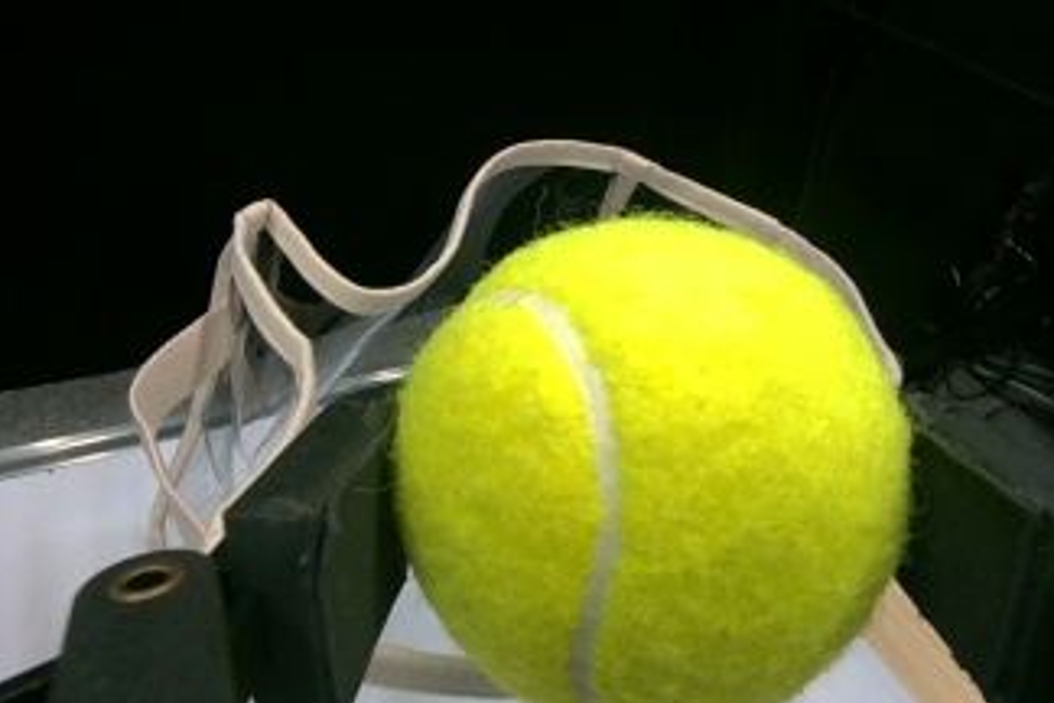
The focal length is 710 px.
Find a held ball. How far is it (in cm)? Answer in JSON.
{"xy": [648, 473], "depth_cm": 5.6}
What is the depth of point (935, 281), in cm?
154.7
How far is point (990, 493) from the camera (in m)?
0.072
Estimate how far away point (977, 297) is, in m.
1.681
